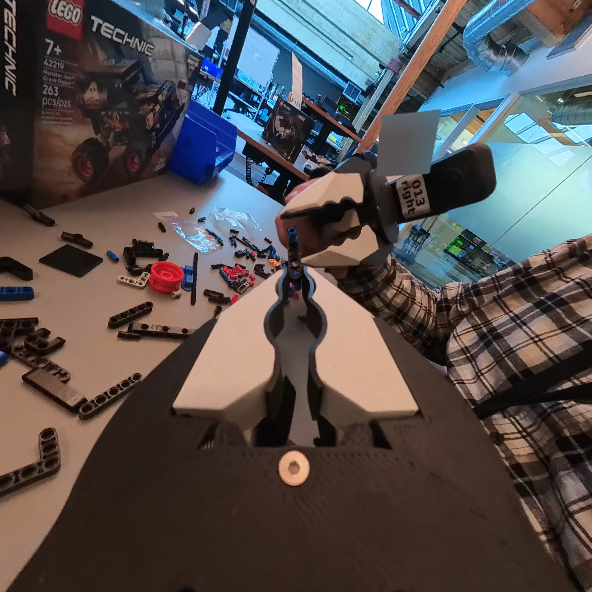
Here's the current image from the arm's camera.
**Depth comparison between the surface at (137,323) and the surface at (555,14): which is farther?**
The surface at (555,14)

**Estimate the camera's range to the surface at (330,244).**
0.172m

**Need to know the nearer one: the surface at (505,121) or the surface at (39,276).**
The surface at (39,276)

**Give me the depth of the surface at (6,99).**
0.194m

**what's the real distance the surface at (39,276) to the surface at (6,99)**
0.138m

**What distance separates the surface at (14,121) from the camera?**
0.202m

